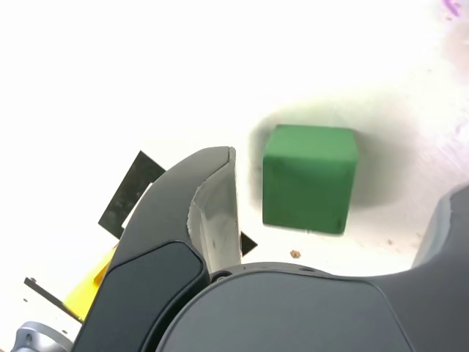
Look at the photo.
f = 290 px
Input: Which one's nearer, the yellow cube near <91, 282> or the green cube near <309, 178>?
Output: The green cube is closest.
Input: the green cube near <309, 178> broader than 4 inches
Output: no
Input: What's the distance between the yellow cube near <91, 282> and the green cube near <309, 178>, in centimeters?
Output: Looks like 12.2 centimeters.
